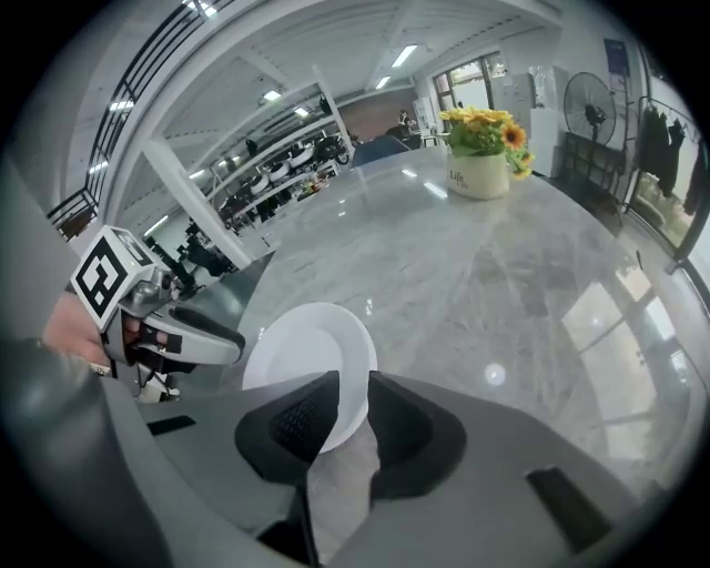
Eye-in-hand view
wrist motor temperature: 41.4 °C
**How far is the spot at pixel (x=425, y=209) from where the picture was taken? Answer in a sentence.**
I'd say 11.0 in.

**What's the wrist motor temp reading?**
The wrist motor is reading 41.4 °C.

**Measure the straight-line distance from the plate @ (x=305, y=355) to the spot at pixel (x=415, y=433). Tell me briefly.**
5.4 in

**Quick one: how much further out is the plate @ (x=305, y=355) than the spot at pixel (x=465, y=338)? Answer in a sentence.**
The gap is 1.7 in.

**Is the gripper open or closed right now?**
It's open, with a gap between the two black fingertips.

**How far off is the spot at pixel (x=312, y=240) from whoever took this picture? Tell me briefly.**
About 14.0 in from the camera.

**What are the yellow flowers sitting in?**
They're in a cream-coloured pot on the table.

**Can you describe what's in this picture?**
A gripper's fisheye view shows a white plate and a pot of yellow flowers on a shiny grey marble-look table, with a second device carrying a black-and-white marker at the left and a large workshop-like room behind.

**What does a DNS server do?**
It translates domain names into IP addresses so computers can find each other.

